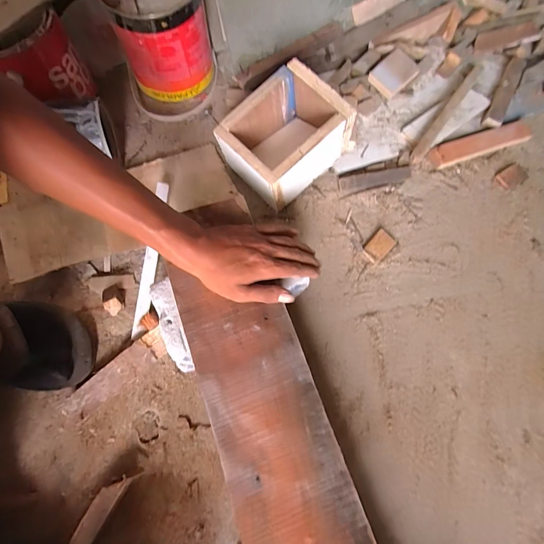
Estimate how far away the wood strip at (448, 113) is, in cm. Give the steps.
Edge pixels: (481, 65), (409, 164)
True size ≈ 21.6 cm
Size in pixels = √((481 − 409)² + (164 − 65)²) = 122 px
Focal length ≈ 330 px
Depth = focal length × true size / size in pixels = 330 × 21.6 / 122 = 58.4 cm
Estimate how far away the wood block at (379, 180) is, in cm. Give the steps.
Edge pixels: (338, 186), (411, 172)
True size ≈ 12.3 cm
Size in pixels = √((411 − 338)² + (186 − 172)²) = 74 px
Depth = focal length × true size / size in pixels = 330 × 12.3 / 74 = 54.9 cm
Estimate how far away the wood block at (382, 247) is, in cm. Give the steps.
Edge pixels: (390, 234), (367, 258)
True size ≈ 5.1 cm
Size in pixels = √((390 − 367)² + (258 − 234)²) = 33 px
Depth = focal length × true size / size in pixels = 330 × 5.1 / 33 = 51.0 cm
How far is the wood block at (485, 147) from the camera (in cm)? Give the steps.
Edge pixels: (427, 160), (529, 128)
True size ≈ 18.7 cm
Size in pixels = √((529 − 427)² + (160 − 128)²) = 107 px
Depth = focal length × true size / size in pixels = 330 × 18.7 / 107 = 57.7 cm
